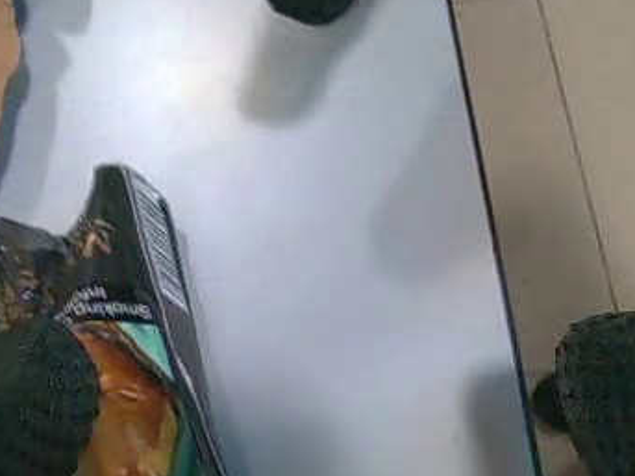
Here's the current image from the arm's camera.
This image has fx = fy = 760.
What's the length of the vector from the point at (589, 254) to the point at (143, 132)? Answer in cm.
77.3 cm.

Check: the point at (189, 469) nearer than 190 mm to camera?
Yes.

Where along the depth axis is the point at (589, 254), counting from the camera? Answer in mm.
860 mm.

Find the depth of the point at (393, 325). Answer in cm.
14.1 cm.

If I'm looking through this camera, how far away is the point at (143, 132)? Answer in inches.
6.6 in.

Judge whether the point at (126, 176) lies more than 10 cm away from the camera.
Yes.

